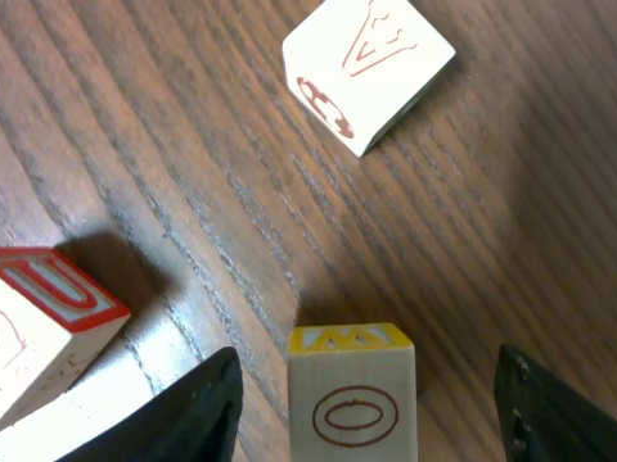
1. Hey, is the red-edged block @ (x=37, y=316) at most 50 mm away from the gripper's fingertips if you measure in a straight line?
no
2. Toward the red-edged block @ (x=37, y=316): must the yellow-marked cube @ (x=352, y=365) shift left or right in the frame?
left
